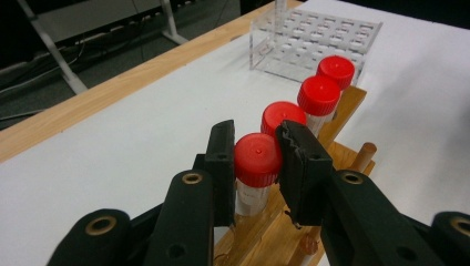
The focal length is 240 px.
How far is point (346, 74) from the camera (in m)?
0.135
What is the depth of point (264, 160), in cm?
8.2
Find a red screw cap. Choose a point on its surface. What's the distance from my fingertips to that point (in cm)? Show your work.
Where the fingertips would meet: pixel (257, 147), depth ≈ 11.2 cm
Red screw cap: pixel (281, 111), depth ≈ 9.9 cm
Forward = object depth − fingertip depth = 9.9 − 11.2 = -1.3 cm
Right of the fingertips ≈ 0.9 cm
Down from the fingertips ≈ -1.5 cm
Distance = √(forward² + right² + down²) = √((-1.3)² + 0.9² + (-1.5)²) = 2.2 cm
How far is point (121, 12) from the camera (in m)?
1.525
